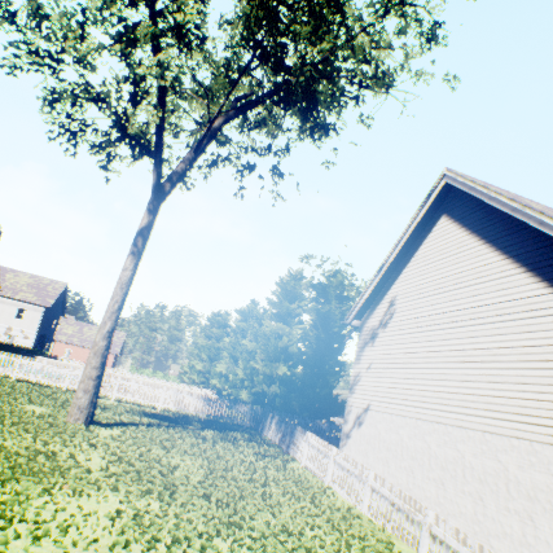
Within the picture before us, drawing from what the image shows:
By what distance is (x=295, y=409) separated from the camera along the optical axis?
28984 millimetres

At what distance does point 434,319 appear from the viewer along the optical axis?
1282 cm

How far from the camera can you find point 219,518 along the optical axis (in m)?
7.07

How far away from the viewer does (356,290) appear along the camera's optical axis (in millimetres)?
54230

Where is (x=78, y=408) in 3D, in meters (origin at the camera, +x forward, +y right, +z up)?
(13.07, -6.51, -4.35)

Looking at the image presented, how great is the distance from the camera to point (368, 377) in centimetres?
1543

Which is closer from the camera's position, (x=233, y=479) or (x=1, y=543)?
(x=1, y=543)

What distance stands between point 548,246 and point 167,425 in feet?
49.8

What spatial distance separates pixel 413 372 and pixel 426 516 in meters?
5.45

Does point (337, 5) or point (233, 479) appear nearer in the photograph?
point (233, 479)

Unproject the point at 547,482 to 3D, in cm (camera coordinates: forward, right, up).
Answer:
(804, 523, -401)

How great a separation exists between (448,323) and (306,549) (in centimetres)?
776

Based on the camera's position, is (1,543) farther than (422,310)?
No

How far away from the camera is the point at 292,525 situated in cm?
789

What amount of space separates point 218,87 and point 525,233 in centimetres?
1459

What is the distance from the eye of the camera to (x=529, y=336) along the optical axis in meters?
9.48

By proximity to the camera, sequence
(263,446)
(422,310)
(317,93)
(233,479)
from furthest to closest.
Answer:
(317,93), (263,446), (422,310), (233,479)

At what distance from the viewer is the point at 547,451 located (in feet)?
27.0

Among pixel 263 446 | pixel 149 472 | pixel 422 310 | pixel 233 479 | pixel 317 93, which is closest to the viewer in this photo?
pixel 149 472

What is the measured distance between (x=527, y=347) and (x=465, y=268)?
332cm

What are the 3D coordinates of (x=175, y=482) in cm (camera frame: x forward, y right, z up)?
(887, -225, -460)

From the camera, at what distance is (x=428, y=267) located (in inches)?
550

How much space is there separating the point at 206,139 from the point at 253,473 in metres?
12.4
